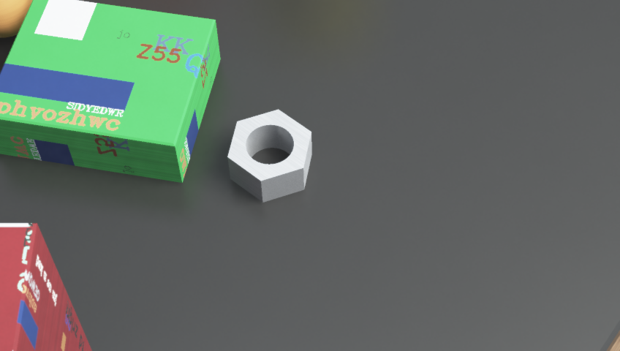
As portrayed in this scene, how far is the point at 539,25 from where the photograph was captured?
511 millimetres

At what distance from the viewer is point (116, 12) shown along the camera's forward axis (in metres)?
0.480

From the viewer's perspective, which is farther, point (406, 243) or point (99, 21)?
point (99, 21)

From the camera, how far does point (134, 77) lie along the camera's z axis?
0.459 m

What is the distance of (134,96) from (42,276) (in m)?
0.160

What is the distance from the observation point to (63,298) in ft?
1.085

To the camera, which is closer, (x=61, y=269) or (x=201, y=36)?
(x=61, y=269)

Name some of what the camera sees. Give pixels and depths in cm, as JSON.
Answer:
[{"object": "nut", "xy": [266, 137], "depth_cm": 46.7}]

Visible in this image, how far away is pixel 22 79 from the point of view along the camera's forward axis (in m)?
0.460

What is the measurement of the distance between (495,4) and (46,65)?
0.692ft

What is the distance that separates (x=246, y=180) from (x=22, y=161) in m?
0.100

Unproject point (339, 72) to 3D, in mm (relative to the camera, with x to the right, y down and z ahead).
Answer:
(14, -47, 497)

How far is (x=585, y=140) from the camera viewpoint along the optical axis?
0.474 metres

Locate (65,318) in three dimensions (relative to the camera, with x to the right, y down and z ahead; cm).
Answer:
(-7.5, 4.4, 33.3)

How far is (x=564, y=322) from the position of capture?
16.78 inches

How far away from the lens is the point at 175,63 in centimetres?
46.3

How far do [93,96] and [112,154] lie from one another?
26 mm

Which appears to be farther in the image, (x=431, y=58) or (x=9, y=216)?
(x=431, y=58)
